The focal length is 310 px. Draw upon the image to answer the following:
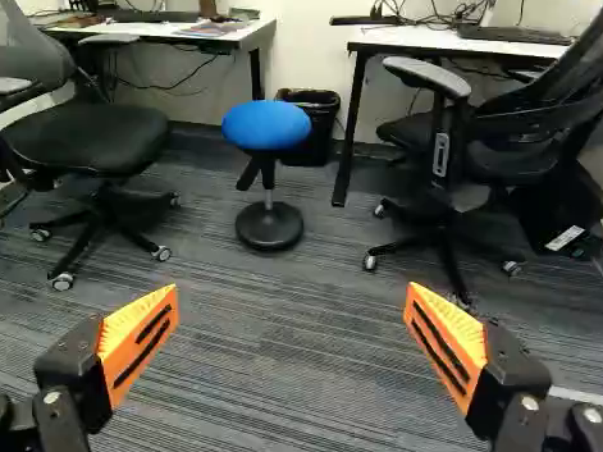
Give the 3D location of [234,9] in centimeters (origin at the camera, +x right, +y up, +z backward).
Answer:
(-37.1, 119.9, -165.5)

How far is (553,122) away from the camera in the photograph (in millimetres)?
804

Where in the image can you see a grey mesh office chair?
[88,144]

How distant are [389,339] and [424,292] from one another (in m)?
1.02

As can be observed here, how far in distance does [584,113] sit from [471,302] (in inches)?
27.77

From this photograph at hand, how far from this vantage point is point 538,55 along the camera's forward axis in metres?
1.12

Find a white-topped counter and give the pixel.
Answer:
[170, 32]

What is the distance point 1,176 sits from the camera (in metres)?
0.89

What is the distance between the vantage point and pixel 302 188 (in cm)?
178.1

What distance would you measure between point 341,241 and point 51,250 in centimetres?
132.7

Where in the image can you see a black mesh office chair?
[561, 96]

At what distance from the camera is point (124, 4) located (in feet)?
5.65

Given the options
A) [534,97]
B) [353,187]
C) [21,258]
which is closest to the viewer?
[534,97]

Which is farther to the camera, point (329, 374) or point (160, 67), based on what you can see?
point (160, 67)

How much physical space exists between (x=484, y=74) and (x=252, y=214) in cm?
135.4

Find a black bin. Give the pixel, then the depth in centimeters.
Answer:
[320,144], 186.1 centimeters

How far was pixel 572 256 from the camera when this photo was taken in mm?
1448

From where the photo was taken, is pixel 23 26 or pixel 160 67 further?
pixel 160 67

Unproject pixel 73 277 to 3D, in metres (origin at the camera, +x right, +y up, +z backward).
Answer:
(-0.917, -0.206, -1.170)

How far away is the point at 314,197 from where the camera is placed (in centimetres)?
171.7

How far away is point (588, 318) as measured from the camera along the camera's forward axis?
3.966ft
